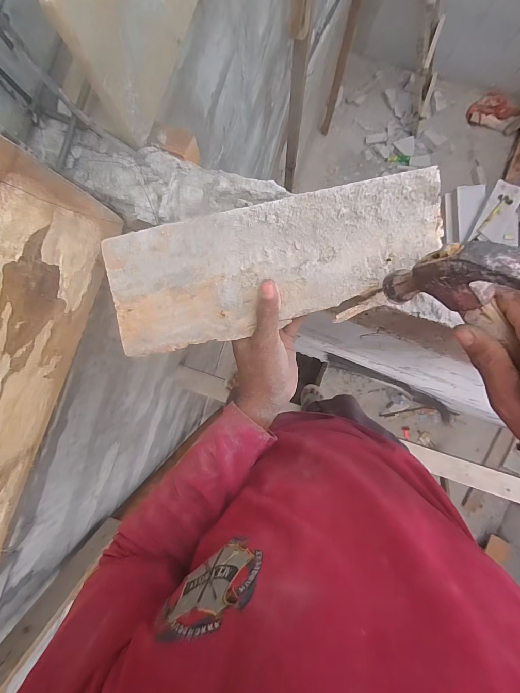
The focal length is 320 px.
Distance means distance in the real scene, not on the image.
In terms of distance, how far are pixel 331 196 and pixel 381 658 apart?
34.2cm

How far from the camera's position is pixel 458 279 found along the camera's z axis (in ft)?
0.756

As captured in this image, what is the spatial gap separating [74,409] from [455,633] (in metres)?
0.734

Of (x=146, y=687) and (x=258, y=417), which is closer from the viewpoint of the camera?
(x=146, y=687)

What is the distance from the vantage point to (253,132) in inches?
50.73

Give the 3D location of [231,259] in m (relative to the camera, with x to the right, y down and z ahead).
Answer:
(-0.032, -0.092, 0.338)

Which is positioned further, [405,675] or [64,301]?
[64,301]

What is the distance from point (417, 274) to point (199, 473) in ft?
0.922

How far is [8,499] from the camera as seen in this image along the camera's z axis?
36.4 cm

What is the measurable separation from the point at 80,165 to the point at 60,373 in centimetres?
25.5

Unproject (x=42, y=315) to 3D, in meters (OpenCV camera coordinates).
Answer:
(-0.231, -0.032, 0.323)

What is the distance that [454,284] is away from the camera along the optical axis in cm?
23.7

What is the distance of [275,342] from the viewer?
0.335 m

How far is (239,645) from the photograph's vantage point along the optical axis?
167mm

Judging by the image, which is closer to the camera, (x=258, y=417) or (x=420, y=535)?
(x=420, y=535)

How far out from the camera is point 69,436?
71.5 centimetres

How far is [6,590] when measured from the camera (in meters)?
0.682

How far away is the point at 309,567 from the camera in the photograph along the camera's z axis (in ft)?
0.689

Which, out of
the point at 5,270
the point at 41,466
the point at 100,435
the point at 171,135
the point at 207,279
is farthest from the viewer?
the point at 100,435

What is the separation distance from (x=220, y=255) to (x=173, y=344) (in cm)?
11.2

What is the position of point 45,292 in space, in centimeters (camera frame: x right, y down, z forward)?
(-22.2, -5.6, 31.5)

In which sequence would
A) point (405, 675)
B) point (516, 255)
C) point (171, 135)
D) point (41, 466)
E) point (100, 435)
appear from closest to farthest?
point (405, 675)
point (516, 255)
point (171, 135)
point (41, 466)
point (100, 435)

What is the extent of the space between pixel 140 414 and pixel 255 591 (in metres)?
1.044
